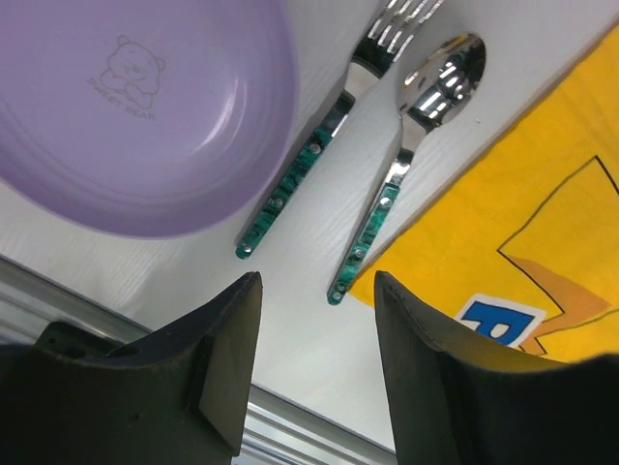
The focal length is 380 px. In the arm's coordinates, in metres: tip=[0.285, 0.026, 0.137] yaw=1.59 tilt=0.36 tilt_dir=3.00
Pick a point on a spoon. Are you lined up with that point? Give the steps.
Spoon: at (437, 91)
Spot straight below the gripper: (308, 176)
Gap right in the image ≈ 0.074 m
Gap up in the image ≈ 0.054 m
Image right, in the arm's axes = (cos(yaw), sin(yaw)) = (cos(1.59), sin(1.59)) = (-0.019, 1.000)
Image up, in the arm's axes = (-sin(yaw), cos(yaw)) = (-1.000, -0.019)
Move = gap right × image right + gap up × image up = 0.074 × (-0.019, 1.000) + 0.054 × (-1.000, -0.019) = (-0.055, 0.073) m
New position = tip + move = (0.285, 0.026) + (-0.055, 0.073) = (0.230, 0.099) m
Length of the move = √((-0.055)² + 0.073²) = 0.091 m
Lined up (within 0.02 m)? 0.091 ≥ 0.02, so no
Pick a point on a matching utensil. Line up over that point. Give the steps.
Matching utensil: at (385, 41)
Spot straight below the gripper: (308, 176)
Gap right in the image ≈ 0.046 m
Gap up in the image ≈ 0.079 m
Image right, in the arm's axes = (cos(yaw), sin(yaw)) = (cos(1.59), sin(1.59)) = (-0.019, 1.000)
Image up, in the arm's axes = (-sin(yaw), cos(yaw)) = (-1.000, -0.019)
Move = gap right × image right + gap up × image up = 0.046 × (-0.019, 1.000) + 0.079 × (-1.000, -0.019) = (-0.080, 0.044) m
New position = tip + move = (0.285, 0.026) + (-0.080, 0.044) = (0.205, 0.070) m
Length of the move = √((-0.080)² + 0.044²) = 0.091 m
Lined up to begin with (within 0.02 m)? 0.091 ≥ 0.02, so no
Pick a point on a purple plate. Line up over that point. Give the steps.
Purple plate: at (149, 110)
Spot straight below the gripper: (308, 176)
Gap right in the image ≈ -0.096 m
Gap up in the image ≈ 0.043 m
Image right, in the arm's axes = (cos(yaw), sin(yaw)) = (cos(1.59), sin(1.59)) = (-0.019, 1.000)
Image up, in the arm's axes = (-sin(yaw), cos(yaw)) = (-1.000, -0.019)
Move = gap right × image right + gap up × image up = -0.096 × (-0.019, 1.000) + 0.043 × (-1.000, -0.019) = (-0.041, -0.097) m
New position = tip + move = (0.285, 0.026) + (-0.041, -0.097) = (0.244, -0.071) m
Length of the move = √((-0.041)² + (-0.097)²) = 0.105 m
Lined up to begin with (within 0.02 m)? 0.105 ≥ 0.02, so no
